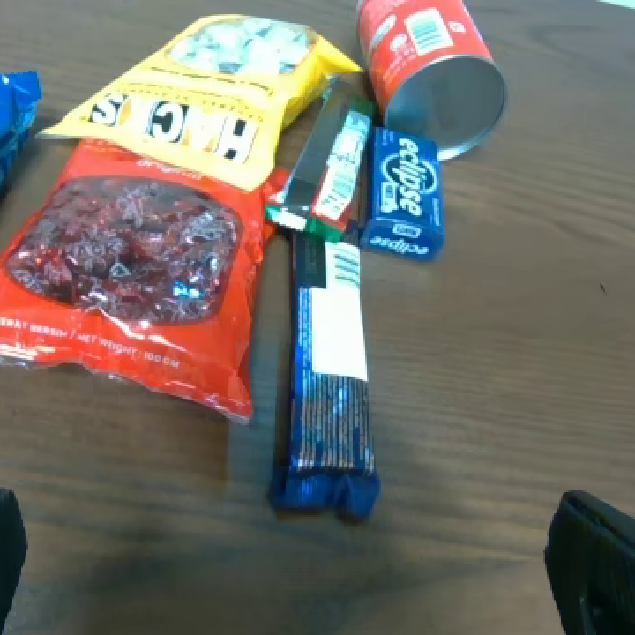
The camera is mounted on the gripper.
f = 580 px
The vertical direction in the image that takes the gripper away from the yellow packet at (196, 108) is down.
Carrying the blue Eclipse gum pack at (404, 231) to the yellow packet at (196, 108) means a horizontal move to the left in the frame.
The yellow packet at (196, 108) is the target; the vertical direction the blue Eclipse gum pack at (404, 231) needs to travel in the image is up.
